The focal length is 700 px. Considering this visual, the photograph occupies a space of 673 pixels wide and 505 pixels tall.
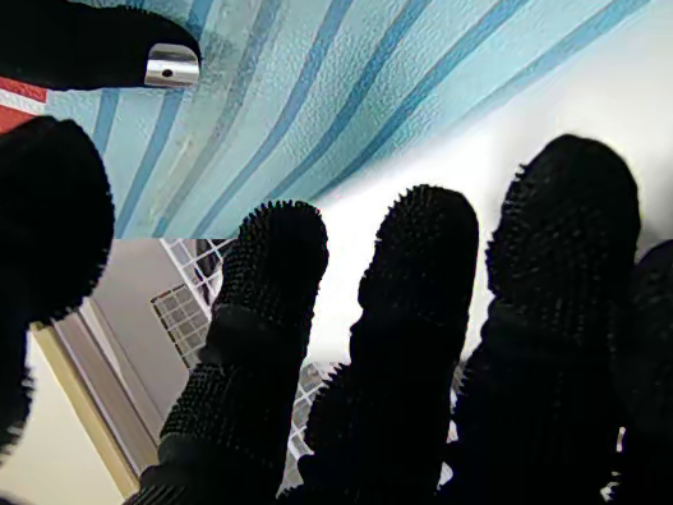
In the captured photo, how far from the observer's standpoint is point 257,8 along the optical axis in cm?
20.1

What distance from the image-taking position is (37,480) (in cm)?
55.4

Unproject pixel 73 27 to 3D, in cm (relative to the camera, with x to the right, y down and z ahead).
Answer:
(-6.9, -5.9, 18.2)

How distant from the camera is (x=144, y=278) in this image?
620 mm

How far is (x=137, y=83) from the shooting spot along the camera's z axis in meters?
0.196

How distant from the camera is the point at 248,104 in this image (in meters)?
0.234

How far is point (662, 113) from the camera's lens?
18.1cm

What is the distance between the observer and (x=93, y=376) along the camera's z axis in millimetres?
581

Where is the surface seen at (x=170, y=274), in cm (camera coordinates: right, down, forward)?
(-15.1, 2.0, 62.4)

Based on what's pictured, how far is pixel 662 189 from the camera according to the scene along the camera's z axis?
194mm

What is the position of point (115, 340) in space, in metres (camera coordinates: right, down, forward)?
(-0.193, 0.077, 0.597)

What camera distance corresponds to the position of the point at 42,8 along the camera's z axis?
0.177 metres
